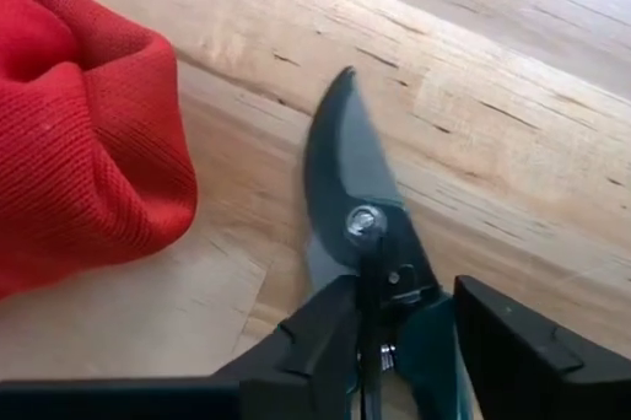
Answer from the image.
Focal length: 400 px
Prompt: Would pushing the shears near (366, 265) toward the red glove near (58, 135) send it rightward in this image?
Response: no

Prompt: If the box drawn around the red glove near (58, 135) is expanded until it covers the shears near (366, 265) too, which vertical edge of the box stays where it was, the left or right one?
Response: left

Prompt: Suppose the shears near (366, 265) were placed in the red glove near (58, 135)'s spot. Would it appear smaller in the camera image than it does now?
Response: no

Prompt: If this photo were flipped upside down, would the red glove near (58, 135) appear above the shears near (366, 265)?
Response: no

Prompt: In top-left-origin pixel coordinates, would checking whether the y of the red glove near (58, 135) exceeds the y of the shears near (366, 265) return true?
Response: no

